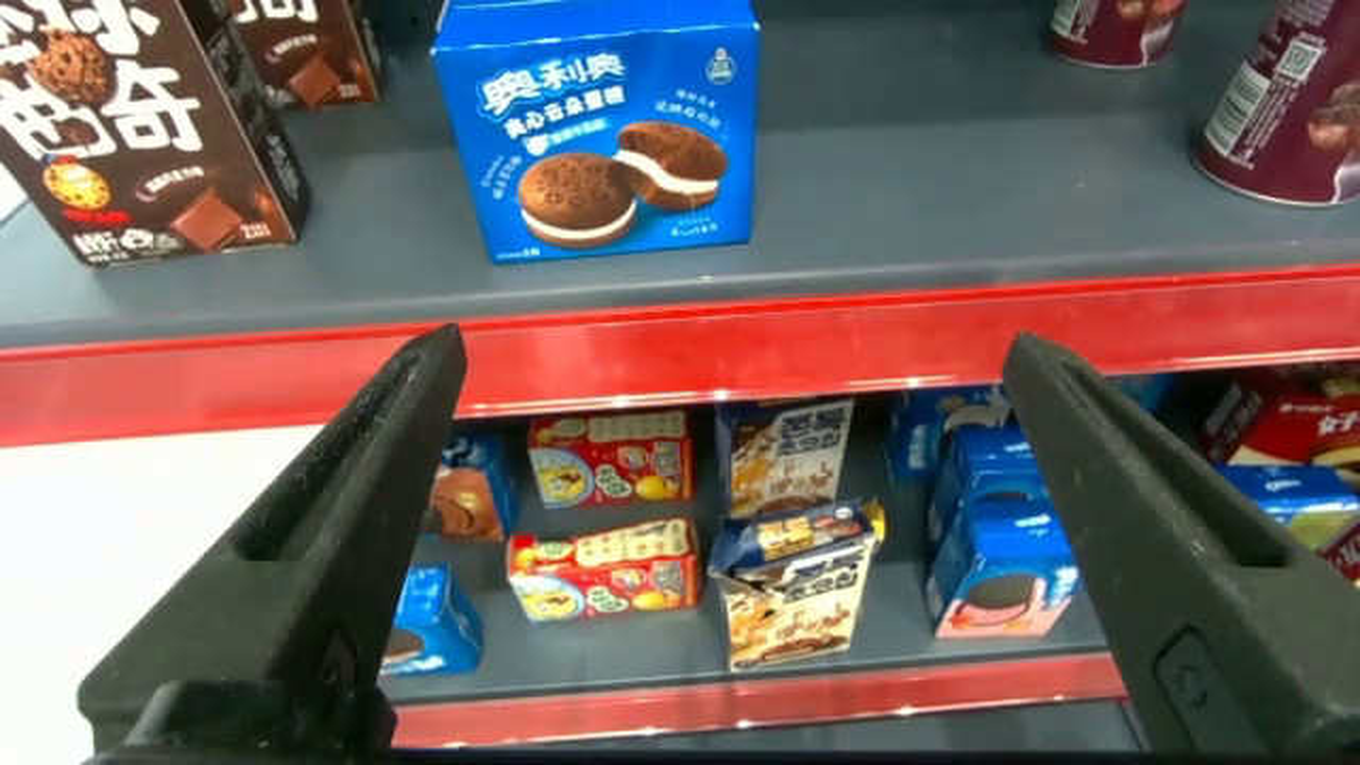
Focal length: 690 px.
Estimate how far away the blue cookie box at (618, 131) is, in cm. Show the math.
Actual size ~ 10.8 cm
Edge pixels: (455, 131), (755, 131)
Size in the image = 755 - 455 = 300 px
Depth = focal length * actual size / size in the image = 690 * 10.8 / 300 = 24.8 cm
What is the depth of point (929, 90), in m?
0.401
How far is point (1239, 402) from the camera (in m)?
0.606
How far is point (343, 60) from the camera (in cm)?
38.8
